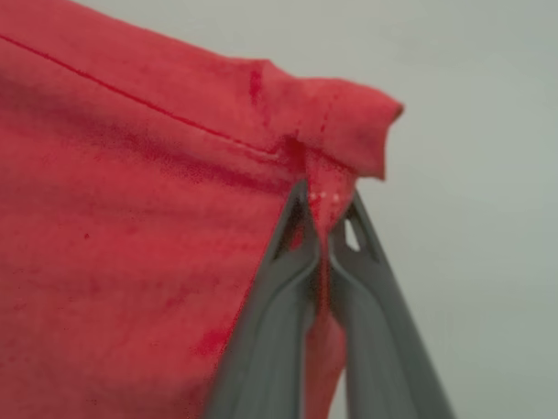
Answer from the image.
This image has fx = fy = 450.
> Tell me if the spot at pixel x=455, y=217 is farther away than the spot at pixel x=445, y=4.
Yes
> Work out how far the spot at pixel x=452, y=158 is from the camera's viewpoint.
About 34.5 centimetres.
> What's the depth of the spot at pixel x=211, y=24 in this frame?
Depth: 33.6 centimetres.
> Tell me the distance from the camera to the spot at pixel x=392, y=10.
The depth is 31.9 centimetres.
> How far apart are the spot at pixel x=445, y=4 and the spot at pixel x=211, y=24 in real space, point to point?
Looks like 17.8 centimetres.
> Given 20 centimetres, is the spot at pixel x=421, y=148 nearer the camera than that?
No
> What depth does the camera see the spot at pixel x=397, y=70 at?
About 32.8 centimetres.
